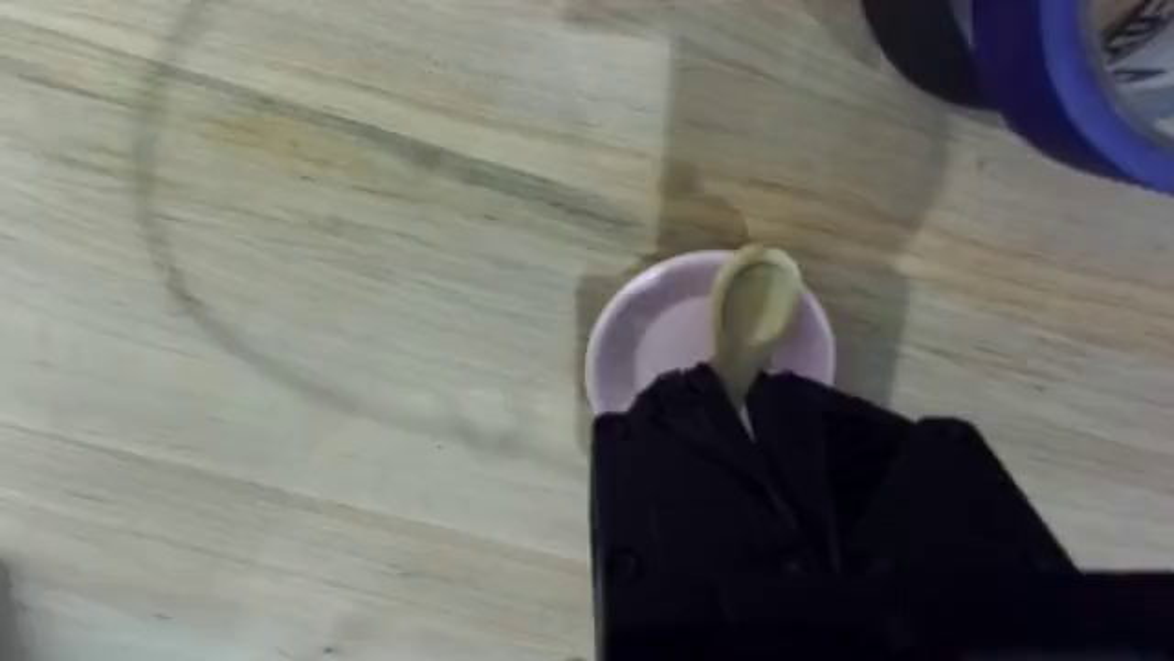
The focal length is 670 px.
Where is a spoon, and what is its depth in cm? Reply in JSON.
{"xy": [751, 302], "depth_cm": 20.7}
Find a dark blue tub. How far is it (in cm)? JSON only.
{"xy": [1044, 83], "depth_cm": 12.5}
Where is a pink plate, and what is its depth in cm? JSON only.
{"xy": [646, 335], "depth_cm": 21.2}
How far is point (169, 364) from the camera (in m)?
0.227
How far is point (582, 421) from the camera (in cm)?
23.3
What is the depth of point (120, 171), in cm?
20.2
